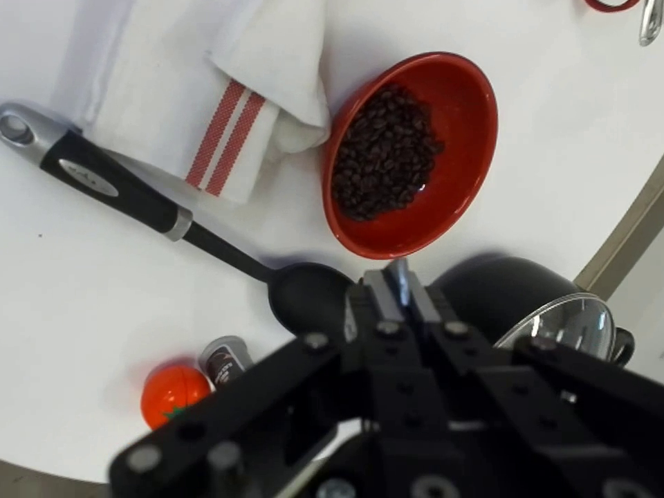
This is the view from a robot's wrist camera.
depth from camera for the red bowl at (465,138)
(1) 189.9 centimetres (2) 42.8 centimetres (3) 399.8 centimetres (4) 90.2 centimetres
Answer: 2
So how far away from us is point (178,188) in this picture?
(1) 138.4 centimetres (2) 35.4 centimetres (3) 70.0 centimetres (4) 17.9 centimetres
Answer: 2
How far does the camera sit from point (35,153)?
(1) 17.2 centimetres (2) 27.4 centimetres (3) 43.7 centimetres (4) 69.7 centimetres
Answer: 2
Measure the straight-line distance from the red bowl at (465,138) to point (159,272).
(1) 54.7 centimetres (2) 27.0 centimetres
Answer: 2
In this image, which is closer: point (466,368) or point (392,39)?
(1) point (466,368) (2) point (392,39)
Answer: 1
